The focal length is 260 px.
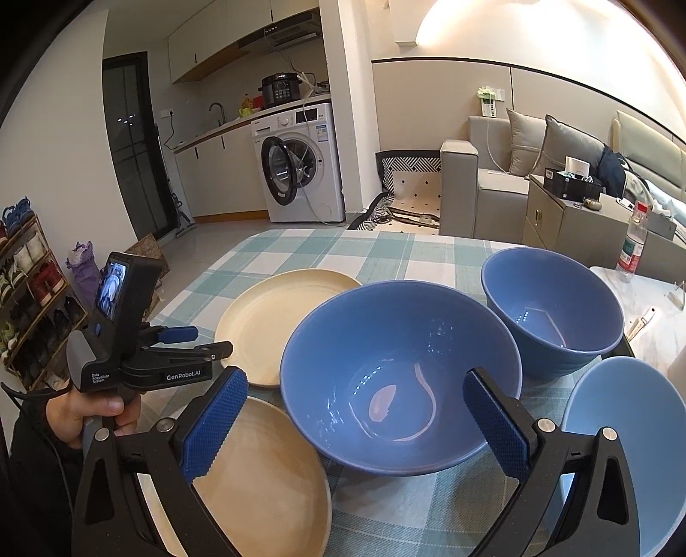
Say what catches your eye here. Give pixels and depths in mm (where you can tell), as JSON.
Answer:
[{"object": "large cream plate", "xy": [279, 317], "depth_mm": 343}, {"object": "shoe rack", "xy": [30, 291]}, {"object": "bottle", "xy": [635, 244]}, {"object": "big blue bowl", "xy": [399, 373], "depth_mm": 234}, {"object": "pale blue bowl", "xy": [622, 429]}]

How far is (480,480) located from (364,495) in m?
0.096

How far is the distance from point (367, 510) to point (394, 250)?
40.3cm

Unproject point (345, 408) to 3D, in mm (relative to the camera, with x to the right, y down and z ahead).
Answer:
(-8, 94, 206)

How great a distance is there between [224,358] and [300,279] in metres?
0.166

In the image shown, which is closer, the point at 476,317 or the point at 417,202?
the point at 476,317

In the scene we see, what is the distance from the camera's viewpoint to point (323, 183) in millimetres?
1604

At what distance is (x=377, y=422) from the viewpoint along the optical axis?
0.664ft

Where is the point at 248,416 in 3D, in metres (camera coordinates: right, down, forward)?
(-0.098, 0.110, 0.210)

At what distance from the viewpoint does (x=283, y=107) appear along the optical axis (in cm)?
137.9

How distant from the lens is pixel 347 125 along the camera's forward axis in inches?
53.24

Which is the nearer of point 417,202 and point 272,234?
point 272,234

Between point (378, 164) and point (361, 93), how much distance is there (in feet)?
1.957

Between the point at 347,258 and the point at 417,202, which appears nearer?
the point at 347,258

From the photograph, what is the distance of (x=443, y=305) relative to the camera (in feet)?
0.731

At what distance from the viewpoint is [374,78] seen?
58.46 inches

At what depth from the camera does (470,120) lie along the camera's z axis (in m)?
1.381

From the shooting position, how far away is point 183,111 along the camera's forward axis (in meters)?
1.784
